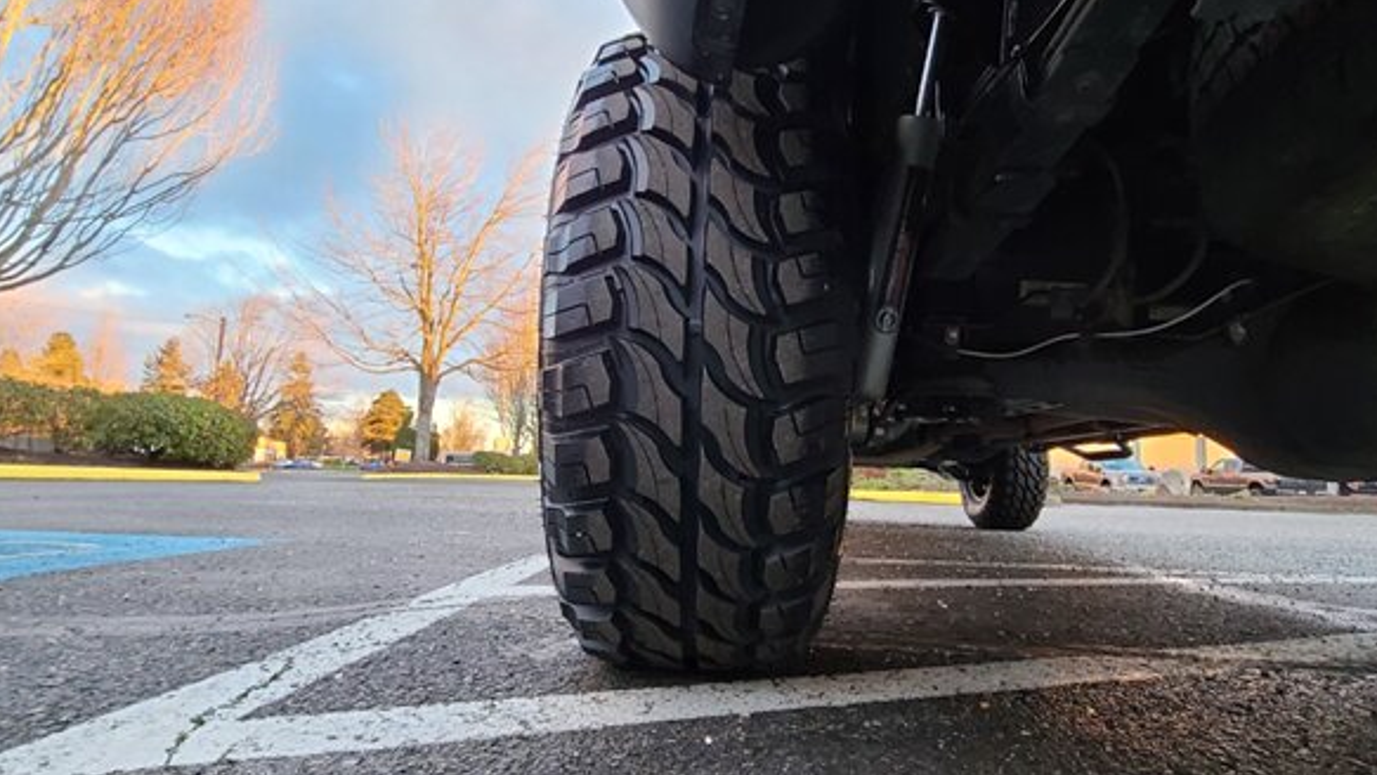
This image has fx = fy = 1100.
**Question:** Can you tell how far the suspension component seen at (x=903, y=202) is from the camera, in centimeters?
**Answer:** 122.7 cm

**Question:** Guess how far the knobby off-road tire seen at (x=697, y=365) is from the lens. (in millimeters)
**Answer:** 1297 mm

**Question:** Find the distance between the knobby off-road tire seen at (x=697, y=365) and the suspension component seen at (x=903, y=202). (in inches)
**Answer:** 11.8 in

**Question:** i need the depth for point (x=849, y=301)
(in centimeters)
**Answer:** 133.7 cm

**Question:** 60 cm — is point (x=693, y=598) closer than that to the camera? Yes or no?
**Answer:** No

